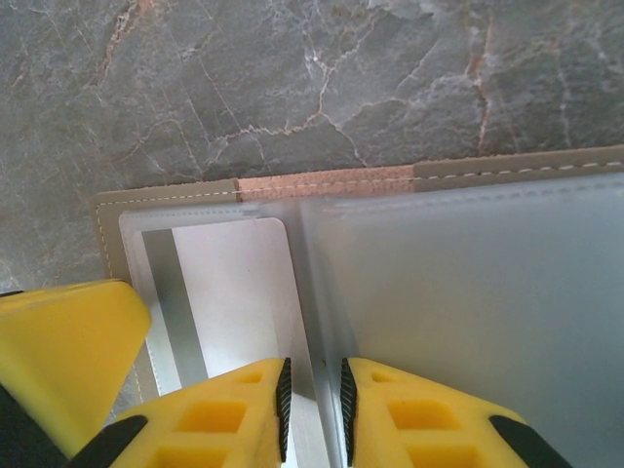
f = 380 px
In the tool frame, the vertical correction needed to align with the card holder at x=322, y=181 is 4 centimeters up.
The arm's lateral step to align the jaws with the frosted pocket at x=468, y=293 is 3 centimeters to the right.
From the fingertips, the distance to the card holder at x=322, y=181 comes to 5 centimeters.
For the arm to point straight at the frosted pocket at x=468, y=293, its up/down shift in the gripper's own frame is 3 centimeters up.
